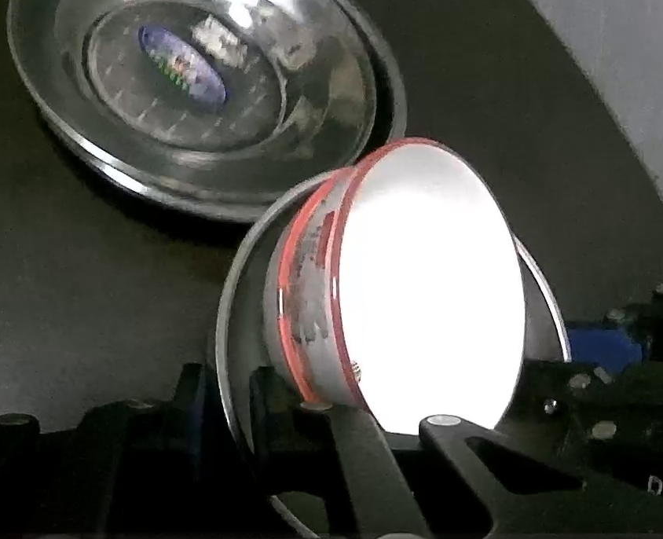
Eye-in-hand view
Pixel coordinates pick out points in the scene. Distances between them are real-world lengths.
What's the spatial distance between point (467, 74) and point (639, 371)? 23.8 centimetres
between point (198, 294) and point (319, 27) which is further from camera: point (319, 27)
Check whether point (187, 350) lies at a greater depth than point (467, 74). no
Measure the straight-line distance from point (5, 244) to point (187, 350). 7.5 centimetres
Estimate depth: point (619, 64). 41.8 centimetres
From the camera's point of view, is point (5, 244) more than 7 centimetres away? yes
